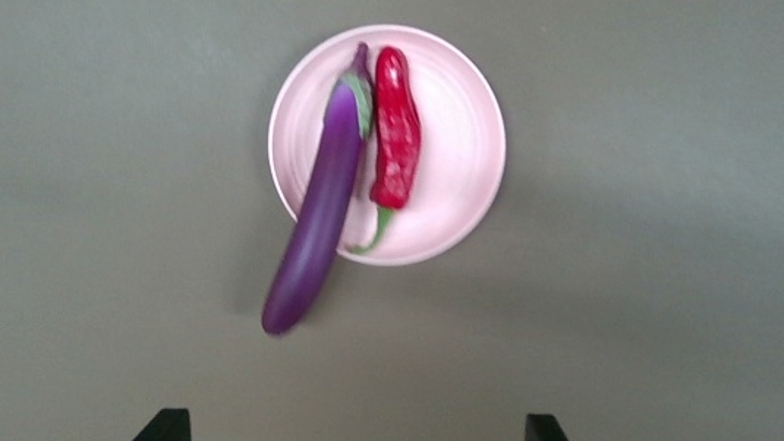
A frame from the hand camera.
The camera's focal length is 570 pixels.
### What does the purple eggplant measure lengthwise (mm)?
227 mm

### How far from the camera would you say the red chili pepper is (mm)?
463 mm

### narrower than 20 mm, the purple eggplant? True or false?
false

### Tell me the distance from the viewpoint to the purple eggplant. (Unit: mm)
449 mm

